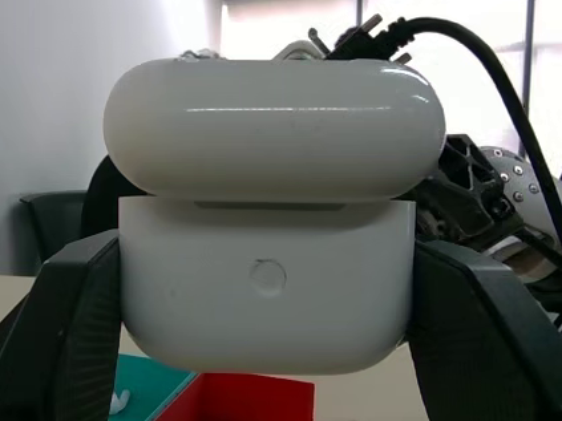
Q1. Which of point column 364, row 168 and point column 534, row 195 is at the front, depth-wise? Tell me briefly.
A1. Going with point column 364, row 168.

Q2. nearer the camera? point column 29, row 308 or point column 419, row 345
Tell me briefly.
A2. Looks like point column 29, row 308.

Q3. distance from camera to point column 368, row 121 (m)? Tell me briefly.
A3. I'd say 0.076 metres.

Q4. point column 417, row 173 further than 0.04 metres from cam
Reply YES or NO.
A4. YES

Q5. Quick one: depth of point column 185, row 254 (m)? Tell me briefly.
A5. Point column 185, row 254 sits about 0.087 metres away.

